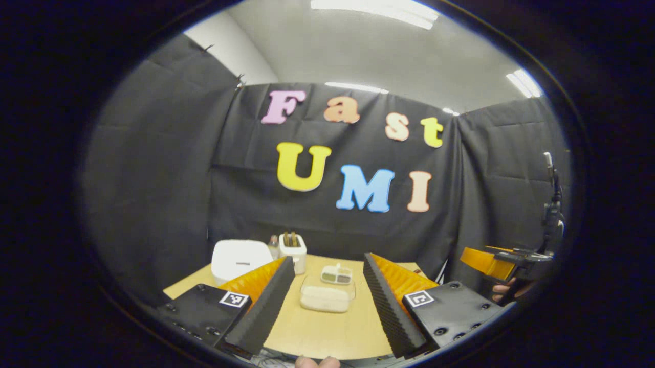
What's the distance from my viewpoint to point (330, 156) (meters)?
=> 0.990 meters from the camera.
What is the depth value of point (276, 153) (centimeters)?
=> It's roughly 100.7 centimeters from the lens.
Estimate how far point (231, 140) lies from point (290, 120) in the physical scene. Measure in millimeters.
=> Roughly 477 millimeters in a straight line.
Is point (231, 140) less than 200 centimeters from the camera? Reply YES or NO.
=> YES
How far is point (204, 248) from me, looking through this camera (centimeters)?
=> Approximately 90.1 centimeters.
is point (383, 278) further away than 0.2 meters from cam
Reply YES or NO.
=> NO
